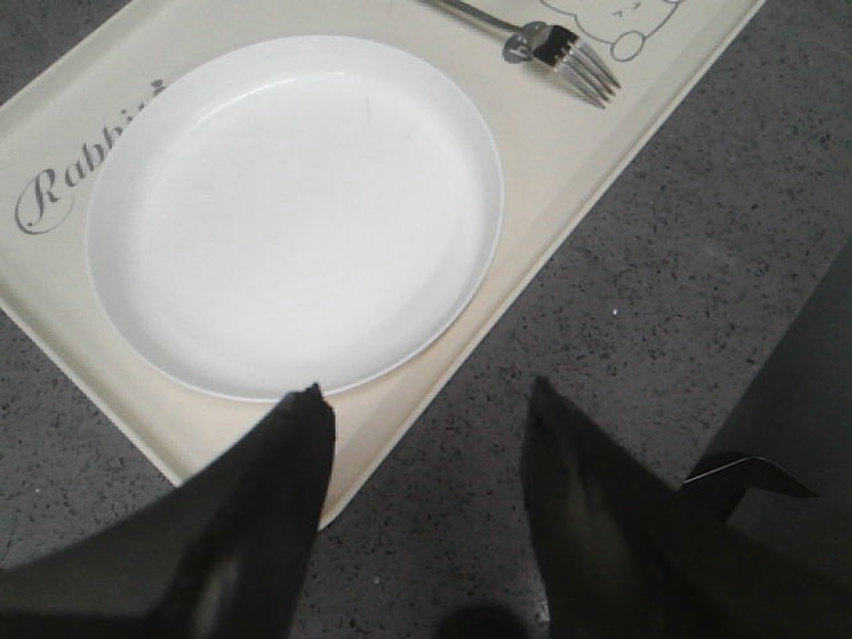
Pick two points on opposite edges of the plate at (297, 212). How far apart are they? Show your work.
Real span ≈ 18.4 cm
Edges: (87, 244), (503, 189)
Apparent span = √((503 - 87)² + (244 - 189)²) = 420 px
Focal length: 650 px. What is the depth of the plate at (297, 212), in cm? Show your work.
Distance = focal length × real span / apparent span = 650 × 18.4 / 420 = 28.5 cm
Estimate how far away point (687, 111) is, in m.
0.314
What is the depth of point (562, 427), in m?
0.100
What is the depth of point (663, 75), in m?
0.323
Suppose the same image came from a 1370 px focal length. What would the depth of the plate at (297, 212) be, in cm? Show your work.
Distance = focal length × real span / apparent span = 1370 × 18.4 / 420 = 60.0 cm
